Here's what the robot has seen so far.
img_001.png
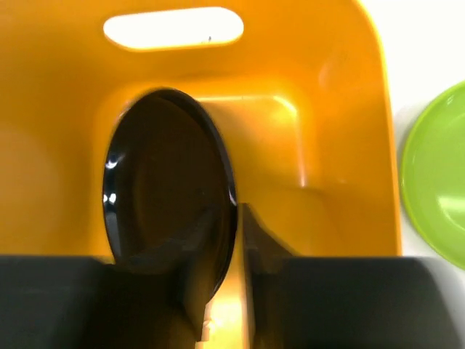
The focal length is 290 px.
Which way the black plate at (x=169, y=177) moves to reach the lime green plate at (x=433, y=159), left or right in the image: right.
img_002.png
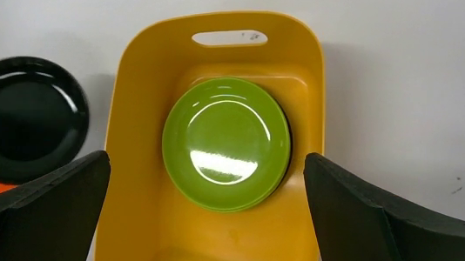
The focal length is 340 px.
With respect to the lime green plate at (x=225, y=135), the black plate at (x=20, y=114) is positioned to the left in the frame.
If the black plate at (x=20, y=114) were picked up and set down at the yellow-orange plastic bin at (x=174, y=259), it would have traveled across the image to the right.
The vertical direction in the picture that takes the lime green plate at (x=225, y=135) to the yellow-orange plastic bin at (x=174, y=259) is down.
